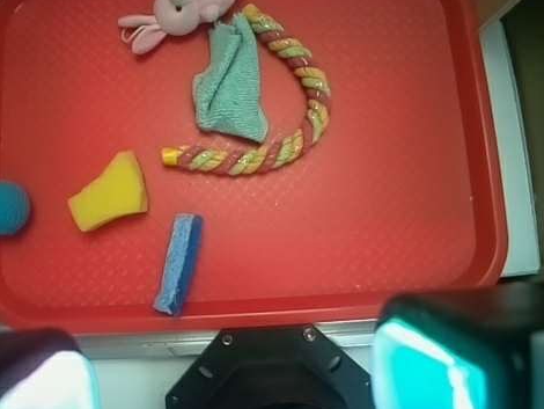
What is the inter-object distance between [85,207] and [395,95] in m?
0.256

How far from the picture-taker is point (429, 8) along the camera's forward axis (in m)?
0.333

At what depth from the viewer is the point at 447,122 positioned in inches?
12.63

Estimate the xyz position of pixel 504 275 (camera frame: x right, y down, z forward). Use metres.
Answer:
(0.188, 0.057, 0.312)

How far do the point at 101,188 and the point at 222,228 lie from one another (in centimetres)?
9.3

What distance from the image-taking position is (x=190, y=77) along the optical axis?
11.98 inches

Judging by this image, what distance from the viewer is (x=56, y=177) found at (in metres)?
0.285

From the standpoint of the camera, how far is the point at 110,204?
0.850ft

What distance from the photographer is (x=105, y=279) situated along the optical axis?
27.9 cm

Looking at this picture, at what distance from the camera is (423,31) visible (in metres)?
0.329

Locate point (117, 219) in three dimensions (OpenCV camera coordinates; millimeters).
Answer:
(-119, 11, 285)

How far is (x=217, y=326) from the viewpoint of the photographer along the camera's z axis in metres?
0.274

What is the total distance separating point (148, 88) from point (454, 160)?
25.3 cm

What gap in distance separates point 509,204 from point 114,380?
13.58 inches

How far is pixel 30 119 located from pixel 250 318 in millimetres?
235

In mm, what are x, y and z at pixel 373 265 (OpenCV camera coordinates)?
(78, 47, 300)

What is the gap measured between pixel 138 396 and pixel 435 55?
1.195ft

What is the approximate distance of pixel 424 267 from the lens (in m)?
0.304
